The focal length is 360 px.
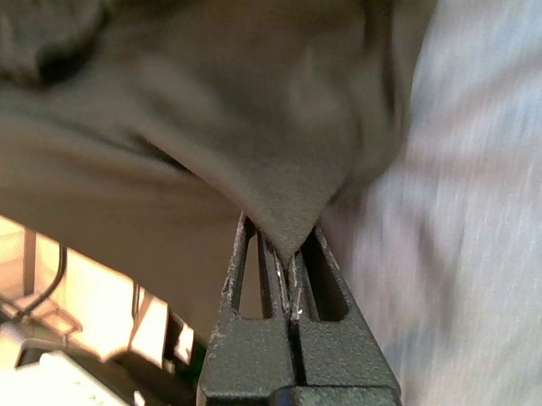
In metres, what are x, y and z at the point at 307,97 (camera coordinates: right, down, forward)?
(0.016, -0.045, 0.158)

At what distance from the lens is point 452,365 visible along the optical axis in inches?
6.68

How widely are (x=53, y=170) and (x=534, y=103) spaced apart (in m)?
0.218

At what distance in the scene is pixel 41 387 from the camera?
0.314m

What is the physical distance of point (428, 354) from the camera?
0.174 metres

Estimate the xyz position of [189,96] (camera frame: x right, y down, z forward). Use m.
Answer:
(-0.038, -0.050, 0.169)

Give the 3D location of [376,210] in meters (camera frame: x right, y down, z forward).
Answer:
(0.046, 0.003, 0.165)

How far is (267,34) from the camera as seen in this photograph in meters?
0.163

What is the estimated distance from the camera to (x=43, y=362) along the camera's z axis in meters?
0.342

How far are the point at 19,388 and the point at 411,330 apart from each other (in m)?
0.338

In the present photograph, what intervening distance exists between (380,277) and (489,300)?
0.044 metres

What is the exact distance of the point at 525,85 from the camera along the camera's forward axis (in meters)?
0.143

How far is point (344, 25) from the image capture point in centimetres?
15.5

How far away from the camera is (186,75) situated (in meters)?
0.173

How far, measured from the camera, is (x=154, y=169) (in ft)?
0.534

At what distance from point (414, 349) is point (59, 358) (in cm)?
33.9

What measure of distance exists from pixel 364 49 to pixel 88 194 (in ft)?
0.497

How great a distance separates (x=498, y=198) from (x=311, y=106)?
0.085m
